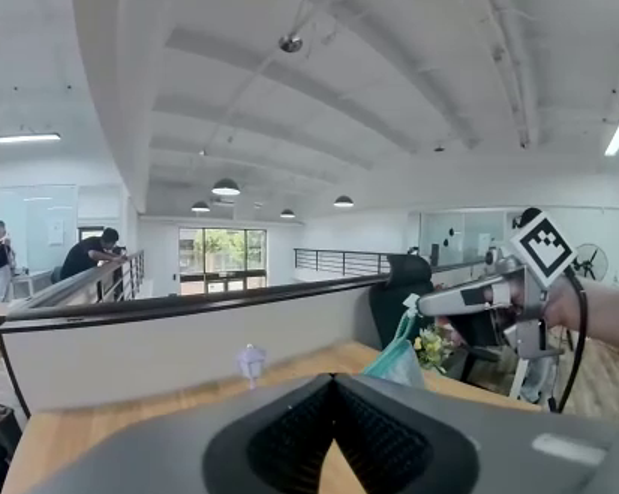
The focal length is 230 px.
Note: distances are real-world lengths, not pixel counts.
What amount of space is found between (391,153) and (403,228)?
6.830 feet

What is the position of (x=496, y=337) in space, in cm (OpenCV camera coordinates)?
(23.2, 11.0, 21.4)

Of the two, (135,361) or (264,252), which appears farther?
(264,252)

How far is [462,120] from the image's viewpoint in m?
3.58

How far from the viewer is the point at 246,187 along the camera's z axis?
670.5 cm

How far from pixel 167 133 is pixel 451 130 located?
5844 millimetres

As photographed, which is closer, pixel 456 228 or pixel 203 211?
pixel 456 228

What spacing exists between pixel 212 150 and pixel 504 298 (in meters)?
6.17

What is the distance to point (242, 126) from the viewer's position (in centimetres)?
426.4

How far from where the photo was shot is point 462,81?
8.399 feet

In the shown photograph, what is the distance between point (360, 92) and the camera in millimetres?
3383

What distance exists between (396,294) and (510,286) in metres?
0.93

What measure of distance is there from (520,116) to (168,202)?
8.57 m

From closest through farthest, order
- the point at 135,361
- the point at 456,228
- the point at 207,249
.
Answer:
the point at 135,361 < the point at 456,228 < the point at 207,249

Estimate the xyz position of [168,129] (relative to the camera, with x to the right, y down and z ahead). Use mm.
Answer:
(-2937, -2461, 4176)

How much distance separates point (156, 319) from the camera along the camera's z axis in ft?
1.88

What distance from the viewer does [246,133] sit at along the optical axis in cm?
475.8

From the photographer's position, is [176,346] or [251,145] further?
[251,145]

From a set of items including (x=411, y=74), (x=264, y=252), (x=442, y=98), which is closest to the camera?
(x=411, y=74)

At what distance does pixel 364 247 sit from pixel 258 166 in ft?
12.42

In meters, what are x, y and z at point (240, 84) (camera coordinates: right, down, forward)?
(-1.134, -2.590, 3.226)

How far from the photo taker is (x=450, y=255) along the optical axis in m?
5.62

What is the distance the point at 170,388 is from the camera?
1.869 ft
